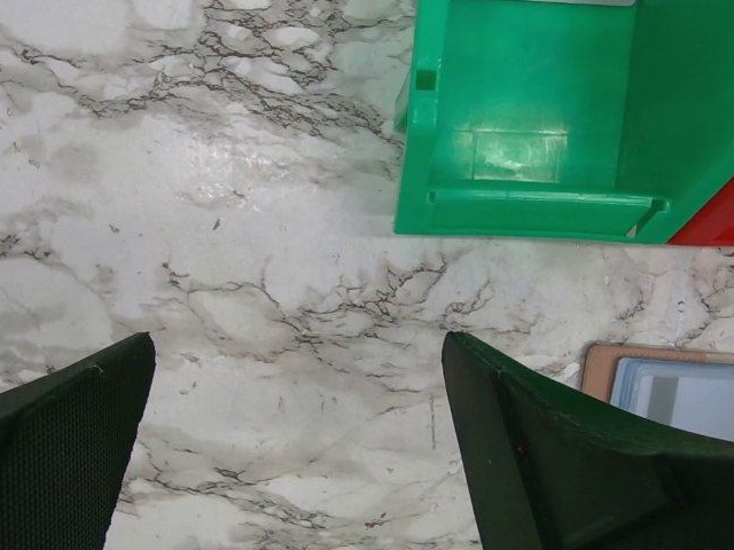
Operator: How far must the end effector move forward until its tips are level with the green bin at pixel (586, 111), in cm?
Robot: 13.3
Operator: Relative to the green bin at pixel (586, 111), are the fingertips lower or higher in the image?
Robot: lower
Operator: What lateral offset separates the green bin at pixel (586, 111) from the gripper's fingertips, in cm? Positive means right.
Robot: +13.6
